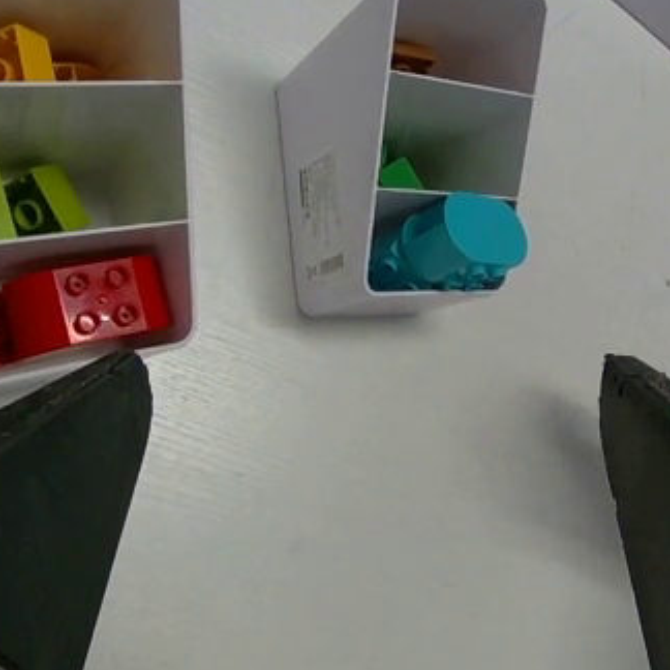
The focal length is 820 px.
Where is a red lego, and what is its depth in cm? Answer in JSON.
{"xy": [92, 302], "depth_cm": 32.6}
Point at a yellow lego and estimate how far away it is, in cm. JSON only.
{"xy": [9, 54], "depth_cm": 32.0}
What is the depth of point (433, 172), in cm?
49.2
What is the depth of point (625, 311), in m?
0.611
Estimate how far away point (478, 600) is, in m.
0.481
